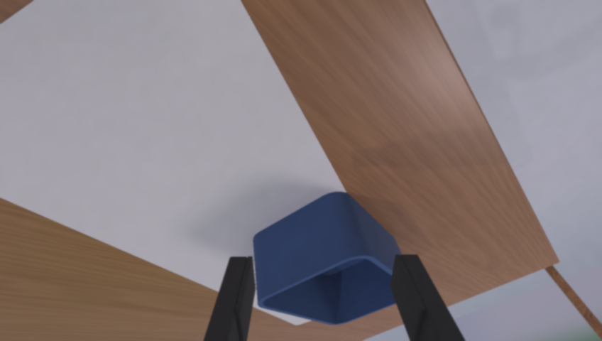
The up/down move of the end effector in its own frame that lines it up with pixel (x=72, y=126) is five centimetres up.
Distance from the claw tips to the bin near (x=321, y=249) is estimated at twelve centimetres.
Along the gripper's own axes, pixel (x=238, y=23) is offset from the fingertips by four centimetres left, ten centimetres up and seven centimetres forward.
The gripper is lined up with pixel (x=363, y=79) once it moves three centimetres right and seven centimetres up.
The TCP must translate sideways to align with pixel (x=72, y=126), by fifteen centimetres left.
